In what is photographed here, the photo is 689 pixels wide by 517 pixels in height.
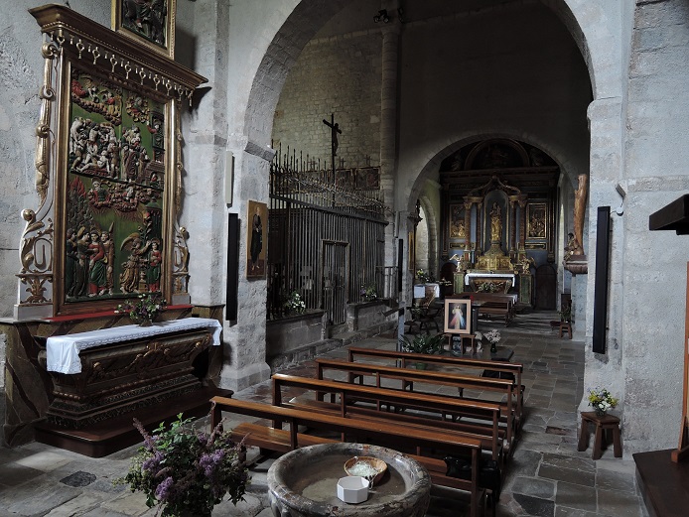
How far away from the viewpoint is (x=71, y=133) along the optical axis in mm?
4785

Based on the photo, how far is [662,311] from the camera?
405 centimetres

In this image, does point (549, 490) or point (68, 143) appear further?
point (68, 143)

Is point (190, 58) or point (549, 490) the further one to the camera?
point (190, 58)

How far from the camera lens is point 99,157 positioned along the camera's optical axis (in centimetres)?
510

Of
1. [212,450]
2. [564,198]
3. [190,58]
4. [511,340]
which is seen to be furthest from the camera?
[564,198]

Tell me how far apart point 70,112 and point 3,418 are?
2912mm

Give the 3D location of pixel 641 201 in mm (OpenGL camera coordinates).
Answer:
(2517, 479, -4109)

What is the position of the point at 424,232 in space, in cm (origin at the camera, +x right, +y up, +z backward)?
(327, 106, -1988)

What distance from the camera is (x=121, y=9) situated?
5168 millimetres

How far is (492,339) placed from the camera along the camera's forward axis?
732cm

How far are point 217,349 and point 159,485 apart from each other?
422 cm

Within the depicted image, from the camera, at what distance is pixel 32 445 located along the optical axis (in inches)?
172

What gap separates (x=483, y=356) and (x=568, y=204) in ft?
26.2

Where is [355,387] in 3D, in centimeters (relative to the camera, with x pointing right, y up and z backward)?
(9, -107, -401)

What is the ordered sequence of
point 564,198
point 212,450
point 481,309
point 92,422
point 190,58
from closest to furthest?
1. point 212,450
2. point 92,422
3. point 190,58
4. point 481,309
5. point 564,198

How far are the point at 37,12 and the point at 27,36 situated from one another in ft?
0.77

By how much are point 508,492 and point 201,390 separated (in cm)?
369

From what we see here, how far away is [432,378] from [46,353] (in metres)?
3.49

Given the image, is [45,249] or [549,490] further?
[45,249]

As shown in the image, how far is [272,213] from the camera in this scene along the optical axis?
9.38 meters

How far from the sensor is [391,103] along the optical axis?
1346 cm

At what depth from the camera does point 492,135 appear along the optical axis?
1270 centimetres
